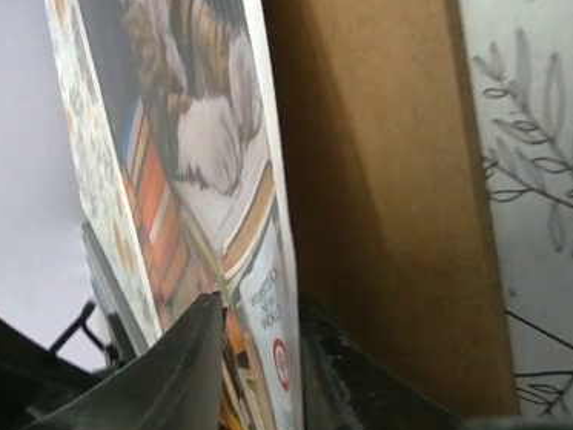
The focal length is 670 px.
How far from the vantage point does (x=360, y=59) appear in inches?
4.71

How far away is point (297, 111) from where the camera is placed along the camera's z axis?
0.484 ft

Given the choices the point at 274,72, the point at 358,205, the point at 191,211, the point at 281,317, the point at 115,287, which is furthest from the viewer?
the point at 115,287

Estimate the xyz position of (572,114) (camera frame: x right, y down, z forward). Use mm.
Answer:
(34, -12, 81)

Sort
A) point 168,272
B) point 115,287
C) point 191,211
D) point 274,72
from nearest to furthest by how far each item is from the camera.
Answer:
point 274,72 < point 191,211 < point 168,272 < point 115,287

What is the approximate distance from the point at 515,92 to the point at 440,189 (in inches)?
0.85

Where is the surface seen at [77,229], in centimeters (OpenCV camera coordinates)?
(-25.0, 1.7, 78.3)

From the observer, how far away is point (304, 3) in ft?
0.44

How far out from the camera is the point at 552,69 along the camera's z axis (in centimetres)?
8.3

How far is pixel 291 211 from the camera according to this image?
162 millimetres

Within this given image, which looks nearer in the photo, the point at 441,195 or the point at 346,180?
the point at 441,195

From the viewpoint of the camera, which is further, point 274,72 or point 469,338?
point 274,72

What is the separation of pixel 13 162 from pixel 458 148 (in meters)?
0.71

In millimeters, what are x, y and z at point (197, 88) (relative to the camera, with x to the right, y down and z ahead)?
(-28, -40, 208)

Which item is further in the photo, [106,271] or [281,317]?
[106,271]

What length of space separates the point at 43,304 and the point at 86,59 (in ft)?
1.43

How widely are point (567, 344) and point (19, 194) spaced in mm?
739

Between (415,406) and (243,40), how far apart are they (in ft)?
0.34

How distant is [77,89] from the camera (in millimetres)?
551

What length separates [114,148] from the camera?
410 mm

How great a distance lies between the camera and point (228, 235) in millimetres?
212

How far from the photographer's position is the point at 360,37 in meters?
0.12
